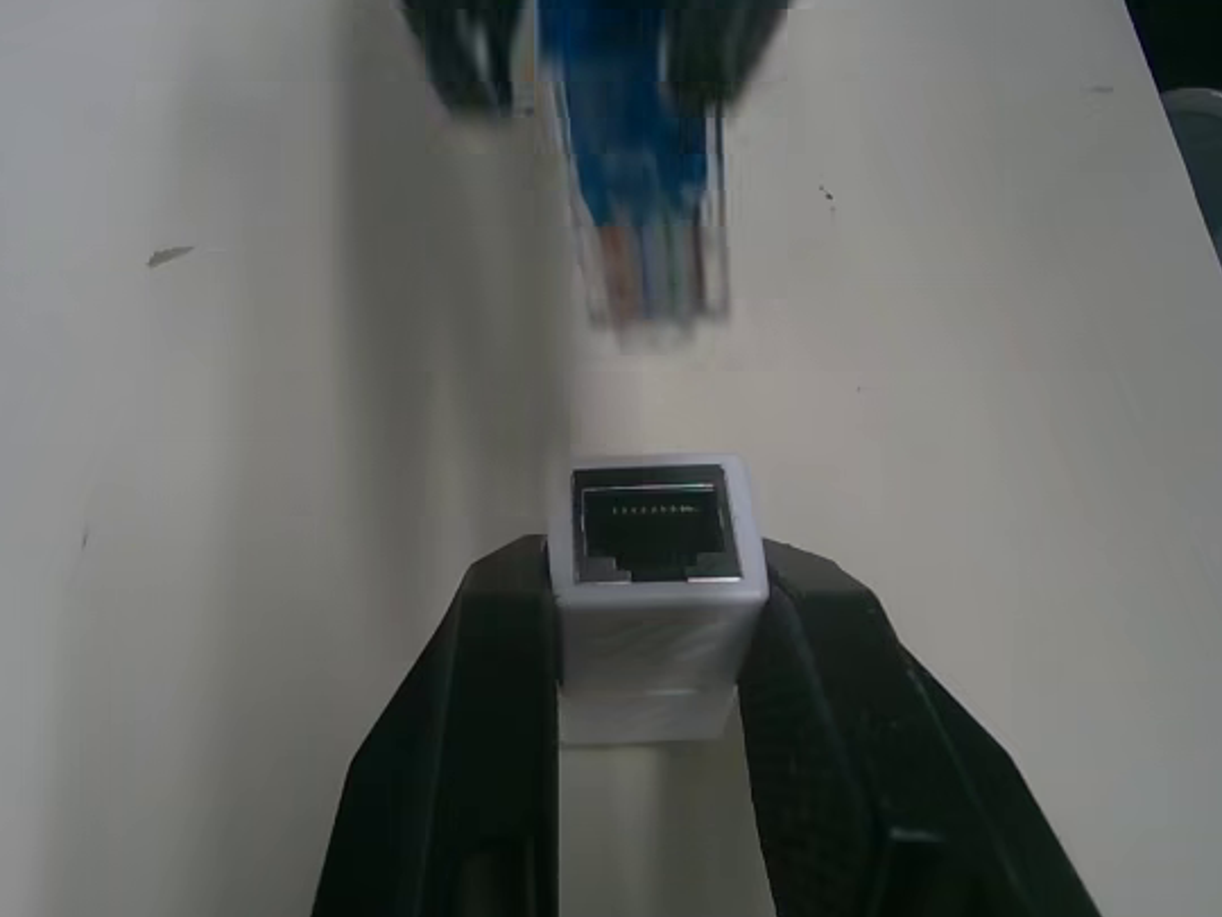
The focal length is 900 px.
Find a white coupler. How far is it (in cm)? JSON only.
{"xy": [655, 594], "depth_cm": 8.1}
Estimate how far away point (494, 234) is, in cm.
13.8
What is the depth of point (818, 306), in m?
0.133
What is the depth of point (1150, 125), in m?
0.153
